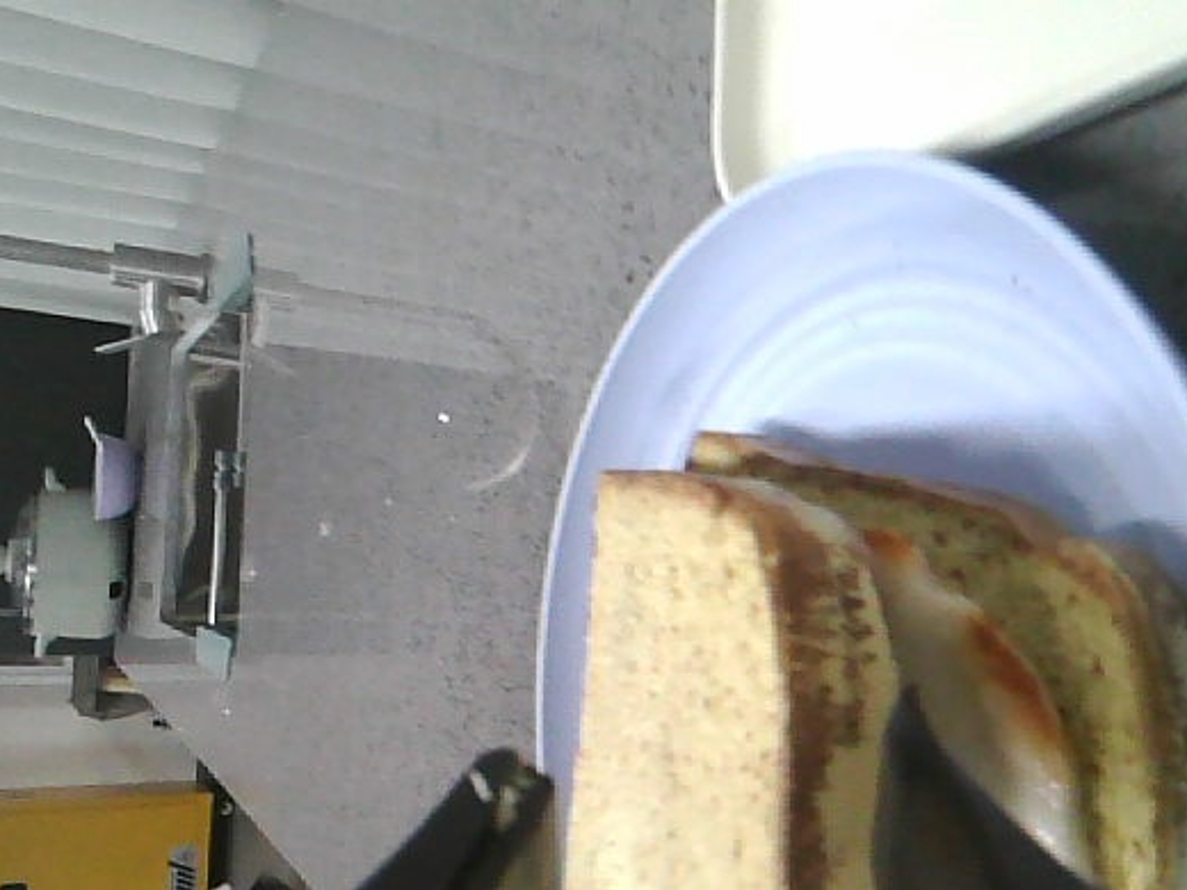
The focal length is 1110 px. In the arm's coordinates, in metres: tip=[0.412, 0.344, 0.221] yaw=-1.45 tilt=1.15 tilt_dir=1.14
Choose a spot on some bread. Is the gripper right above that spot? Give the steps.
Bread: pixel (740, 662)
Spot straight below the gripper: (1066, 792)
Error right in the picture ~ -0.026 m
Error up in the picture ~ 0.018 m
Picture right, in the arm's axes = (cos(yaw), sin(yaw)) = (cos(-1.45), sin(-1.45)) = (0.121, -0.993)
Picture up, in the arm's axes = (-sin(yaw), cos(yaw)) = (0.993, 0.121)
Move = error right * picture right + error up * picture up = -0.026 * (0.121, -0.993) + 0.018 * (0.993, 0.121) = (0.015, 0.028) m
New position = tip + move = (0.412, 0.344) + (0.015, 0.028) = (0.427, 0.372) m
Distance to move = sqrt(0.015**2 + 0.028**2) = 0.032 m
Lined up (within 0.02 m)? 0.032 >= 0.02, so no
